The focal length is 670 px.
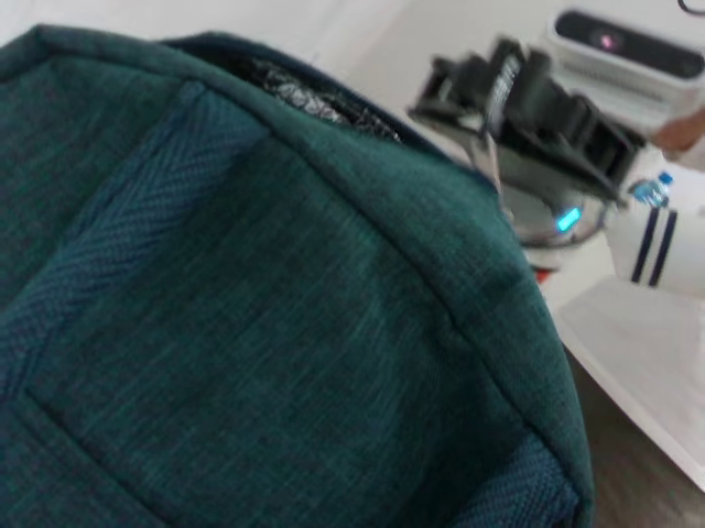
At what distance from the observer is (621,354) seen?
91.6 cm

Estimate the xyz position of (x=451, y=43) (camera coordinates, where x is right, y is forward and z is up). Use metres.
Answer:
(0.247, 1.578, 0.525)

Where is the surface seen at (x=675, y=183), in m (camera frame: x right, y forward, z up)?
(0.893, 1.831, 0.228)

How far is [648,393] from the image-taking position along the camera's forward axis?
890mm

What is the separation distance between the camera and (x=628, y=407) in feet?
2.962

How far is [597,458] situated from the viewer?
95.1 centimetres

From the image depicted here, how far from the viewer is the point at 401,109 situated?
5.316ft

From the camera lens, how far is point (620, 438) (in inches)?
36.60

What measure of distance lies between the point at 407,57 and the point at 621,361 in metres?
0.953

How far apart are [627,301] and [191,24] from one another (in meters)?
0.684

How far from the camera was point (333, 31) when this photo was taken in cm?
124.9

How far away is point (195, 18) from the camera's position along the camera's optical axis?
0.779 meters

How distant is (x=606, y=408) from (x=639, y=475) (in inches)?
3.75

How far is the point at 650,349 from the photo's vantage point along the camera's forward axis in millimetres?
901

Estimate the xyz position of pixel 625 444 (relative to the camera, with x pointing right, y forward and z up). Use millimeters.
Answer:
(382, 924, -243)
